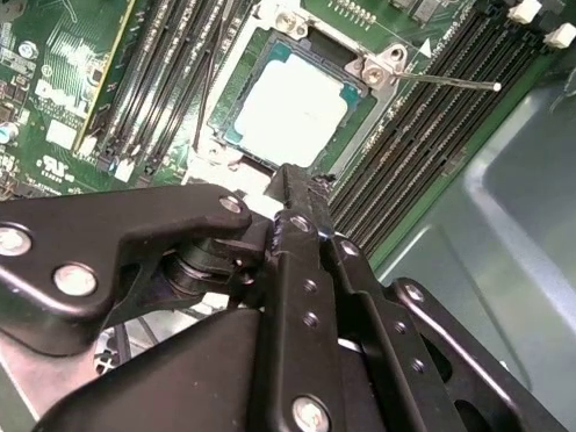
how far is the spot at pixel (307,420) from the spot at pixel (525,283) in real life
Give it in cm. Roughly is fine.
14

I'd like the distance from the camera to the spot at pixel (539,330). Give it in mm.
156

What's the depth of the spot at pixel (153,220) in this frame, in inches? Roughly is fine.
4

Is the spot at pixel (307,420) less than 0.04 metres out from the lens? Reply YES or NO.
NO

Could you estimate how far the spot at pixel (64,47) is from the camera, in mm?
206

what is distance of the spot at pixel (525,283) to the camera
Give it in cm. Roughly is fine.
17

